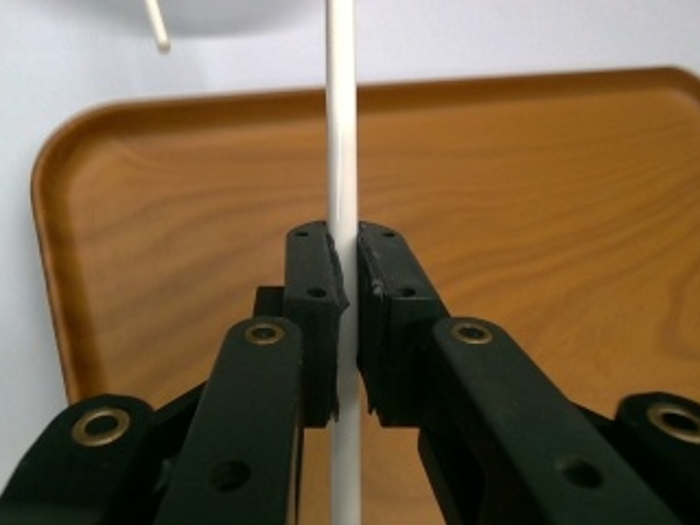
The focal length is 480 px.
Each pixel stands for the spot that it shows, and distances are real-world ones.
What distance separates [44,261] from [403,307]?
102 millimetres

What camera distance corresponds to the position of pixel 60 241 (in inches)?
5.28

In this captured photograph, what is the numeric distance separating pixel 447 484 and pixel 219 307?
0.312 ft

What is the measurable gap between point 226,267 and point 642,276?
191 millimetres

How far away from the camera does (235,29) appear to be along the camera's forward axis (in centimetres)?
20.3

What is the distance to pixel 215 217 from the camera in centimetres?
16.0

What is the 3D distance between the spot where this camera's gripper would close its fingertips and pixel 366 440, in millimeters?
66

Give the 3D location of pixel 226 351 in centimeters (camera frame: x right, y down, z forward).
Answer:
(-1.8, 1.3, 6.9)

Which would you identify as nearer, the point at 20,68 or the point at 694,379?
the point at 20,68

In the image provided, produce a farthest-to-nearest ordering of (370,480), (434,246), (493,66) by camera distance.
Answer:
(493,66), (434,246), (370,480)

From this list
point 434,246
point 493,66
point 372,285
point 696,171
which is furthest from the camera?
point 696,171

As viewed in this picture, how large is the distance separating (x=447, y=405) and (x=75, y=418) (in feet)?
0.17

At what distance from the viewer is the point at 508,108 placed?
0.806 feet

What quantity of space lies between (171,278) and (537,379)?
11.4 centimetres

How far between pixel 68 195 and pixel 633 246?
0.24 m

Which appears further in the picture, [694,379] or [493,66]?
[493,66]

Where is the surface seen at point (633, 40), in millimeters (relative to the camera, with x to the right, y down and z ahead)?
(187, -148, 332)

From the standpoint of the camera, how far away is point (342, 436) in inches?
3.75

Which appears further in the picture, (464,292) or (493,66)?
(493,66)

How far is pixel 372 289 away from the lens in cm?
8.7

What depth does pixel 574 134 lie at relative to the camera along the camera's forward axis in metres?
0.26

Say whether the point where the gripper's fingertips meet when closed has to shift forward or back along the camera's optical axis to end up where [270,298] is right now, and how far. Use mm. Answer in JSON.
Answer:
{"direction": "back", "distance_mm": 20}

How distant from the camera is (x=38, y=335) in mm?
128

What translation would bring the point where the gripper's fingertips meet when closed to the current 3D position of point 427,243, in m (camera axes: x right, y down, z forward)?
(0.030, -0.009, 0.078)

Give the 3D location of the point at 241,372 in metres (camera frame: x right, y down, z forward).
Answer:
(-0.015, 0.015, 0.064)

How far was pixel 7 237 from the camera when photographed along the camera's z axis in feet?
0.44

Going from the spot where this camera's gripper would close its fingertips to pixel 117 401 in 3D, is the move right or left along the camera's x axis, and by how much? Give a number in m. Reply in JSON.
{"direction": "left", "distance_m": 0.032}
